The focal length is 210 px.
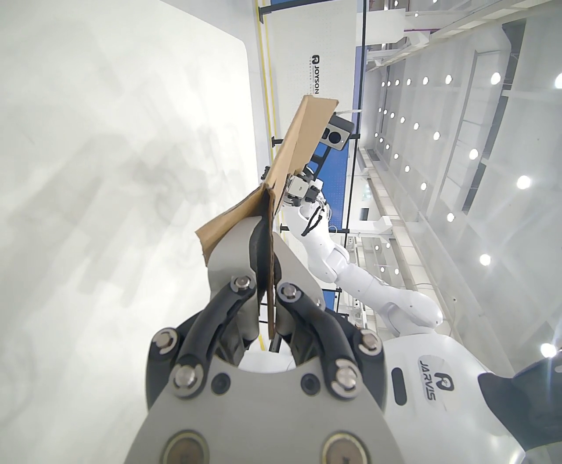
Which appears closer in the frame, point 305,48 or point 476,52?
point 305,48

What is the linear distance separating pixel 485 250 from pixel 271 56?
441.3cm

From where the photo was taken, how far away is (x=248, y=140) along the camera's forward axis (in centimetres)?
61.3

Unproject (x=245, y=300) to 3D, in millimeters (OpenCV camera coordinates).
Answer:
(-9, 26, 84)

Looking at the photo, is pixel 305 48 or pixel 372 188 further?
pixel 372 188

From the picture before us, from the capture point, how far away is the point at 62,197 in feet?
0.574

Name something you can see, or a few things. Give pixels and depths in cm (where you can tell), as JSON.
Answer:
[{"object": "carton", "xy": [303, 131]}, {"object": "table", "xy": [109, 131], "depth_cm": 21.5}]

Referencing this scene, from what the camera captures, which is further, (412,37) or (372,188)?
(372,188)

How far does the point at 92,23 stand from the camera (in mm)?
178

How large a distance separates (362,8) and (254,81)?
1380 mm

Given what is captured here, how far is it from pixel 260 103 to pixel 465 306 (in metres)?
4.736

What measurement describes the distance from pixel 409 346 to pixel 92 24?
0.704 m

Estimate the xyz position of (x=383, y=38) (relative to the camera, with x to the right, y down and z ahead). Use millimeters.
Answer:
(1878, -3218, 3171)

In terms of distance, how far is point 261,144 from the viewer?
2.641m

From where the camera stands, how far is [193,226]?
15.17 inches

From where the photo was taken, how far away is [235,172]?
0.540m

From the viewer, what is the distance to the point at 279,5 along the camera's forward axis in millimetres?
2191

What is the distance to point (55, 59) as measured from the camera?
0.155 meters
